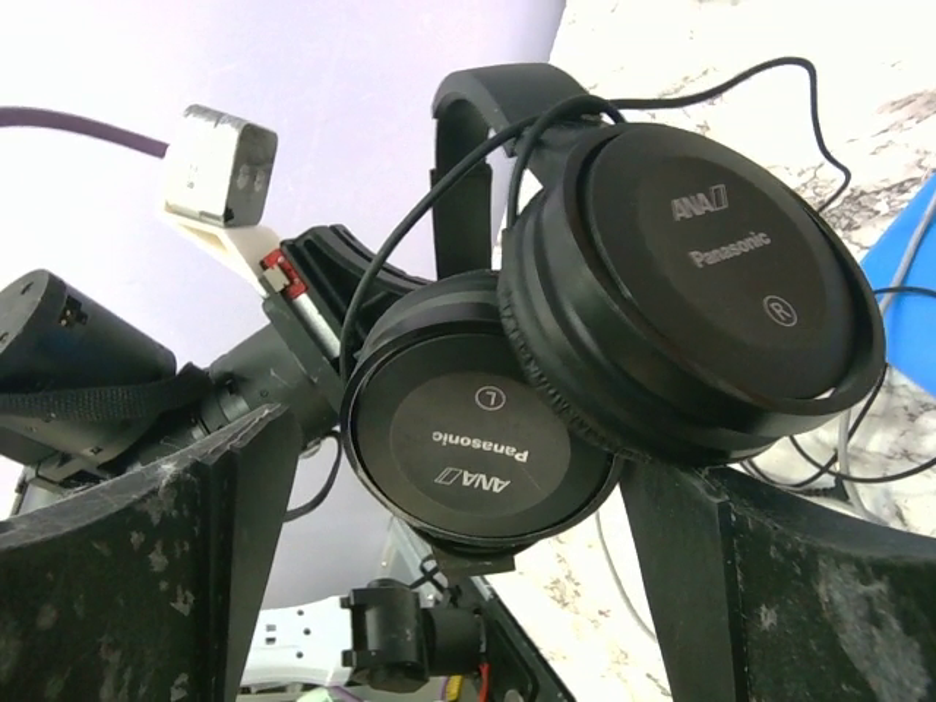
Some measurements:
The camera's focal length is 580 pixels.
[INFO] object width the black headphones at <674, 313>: 88 millimeters
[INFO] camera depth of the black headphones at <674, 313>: 89 millimeters
